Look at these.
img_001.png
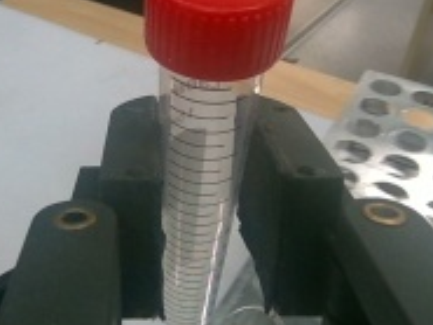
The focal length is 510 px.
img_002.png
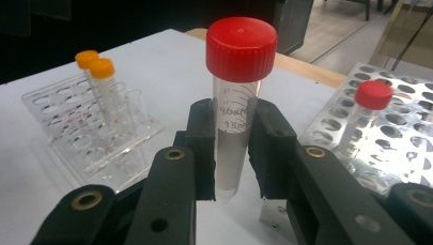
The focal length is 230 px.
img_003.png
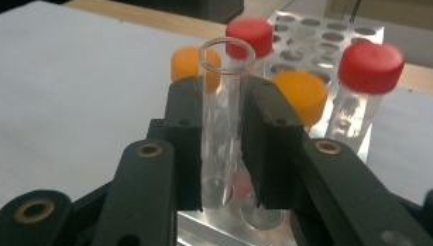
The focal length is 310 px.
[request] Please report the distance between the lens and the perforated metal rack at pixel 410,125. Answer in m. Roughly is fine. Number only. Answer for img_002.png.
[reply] 0.22
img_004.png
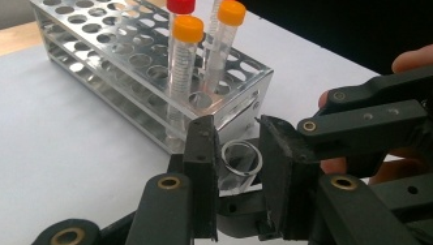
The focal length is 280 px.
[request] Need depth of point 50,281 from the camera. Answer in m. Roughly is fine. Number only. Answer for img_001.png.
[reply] 0.06
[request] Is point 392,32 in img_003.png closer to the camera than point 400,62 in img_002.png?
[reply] no
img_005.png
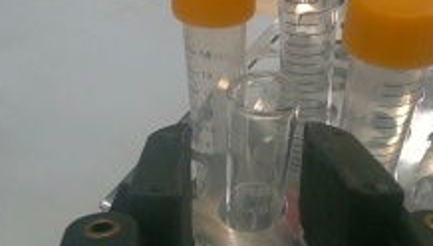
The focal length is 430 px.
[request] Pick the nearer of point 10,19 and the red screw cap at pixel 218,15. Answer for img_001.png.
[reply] red screw cap at pixel 218,15
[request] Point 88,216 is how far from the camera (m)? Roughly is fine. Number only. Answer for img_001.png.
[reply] 0.07
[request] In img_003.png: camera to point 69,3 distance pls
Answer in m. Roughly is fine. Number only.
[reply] 0.57
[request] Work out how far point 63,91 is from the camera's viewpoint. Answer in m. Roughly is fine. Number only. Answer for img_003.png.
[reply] 0.32
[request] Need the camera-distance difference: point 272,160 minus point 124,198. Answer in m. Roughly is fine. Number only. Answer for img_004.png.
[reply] -0.14
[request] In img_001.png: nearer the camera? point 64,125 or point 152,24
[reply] point 152,24
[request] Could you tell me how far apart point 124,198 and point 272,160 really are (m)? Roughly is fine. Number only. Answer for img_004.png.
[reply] 0.18
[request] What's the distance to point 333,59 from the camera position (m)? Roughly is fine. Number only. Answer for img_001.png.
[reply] 1.95
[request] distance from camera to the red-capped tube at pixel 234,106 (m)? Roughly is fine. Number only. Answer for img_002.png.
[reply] 0.07
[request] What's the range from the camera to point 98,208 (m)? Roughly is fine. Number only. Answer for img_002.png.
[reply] 0.05
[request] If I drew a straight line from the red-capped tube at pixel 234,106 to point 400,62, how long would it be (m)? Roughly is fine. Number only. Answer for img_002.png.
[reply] 1.62
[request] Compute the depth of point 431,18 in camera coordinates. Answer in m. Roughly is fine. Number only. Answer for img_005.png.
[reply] 0.08
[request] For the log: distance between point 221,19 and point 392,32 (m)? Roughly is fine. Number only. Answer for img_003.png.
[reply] 1.20
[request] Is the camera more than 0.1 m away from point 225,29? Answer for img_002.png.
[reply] no
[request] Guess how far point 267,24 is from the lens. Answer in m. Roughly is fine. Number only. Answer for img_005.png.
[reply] 0.38
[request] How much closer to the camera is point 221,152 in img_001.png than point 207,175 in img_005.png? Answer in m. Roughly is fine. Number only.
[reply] 0.04
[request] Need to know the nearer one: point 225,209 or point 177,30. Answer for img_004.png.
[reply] point 225,209
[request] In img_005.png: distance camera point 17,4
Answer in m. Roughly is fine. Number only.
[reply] 0.44
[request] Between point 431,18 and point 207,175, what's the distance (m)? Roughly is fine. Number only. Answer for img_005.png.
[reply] 0.06
